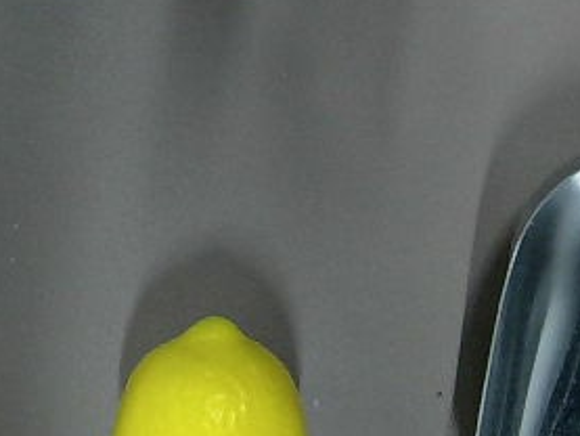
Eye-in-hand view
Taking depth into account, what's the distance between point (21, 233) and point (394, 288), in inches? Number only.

5.4

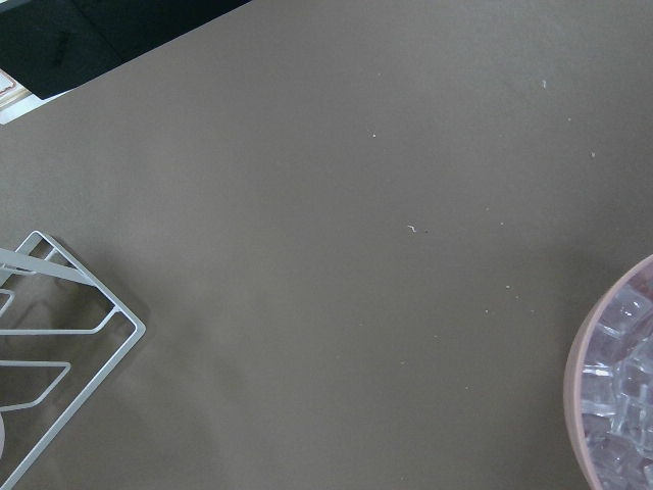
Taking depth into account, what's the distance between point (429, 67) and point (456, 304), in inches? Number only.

8.1

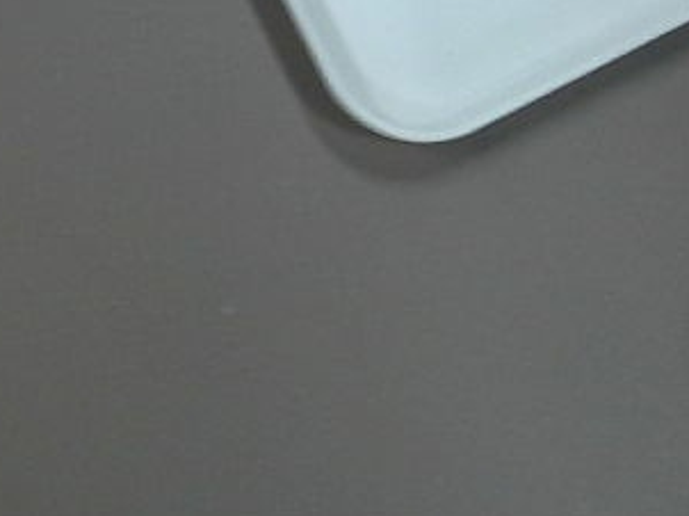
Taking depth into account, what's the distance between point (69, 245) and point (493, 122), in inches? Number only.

5.6

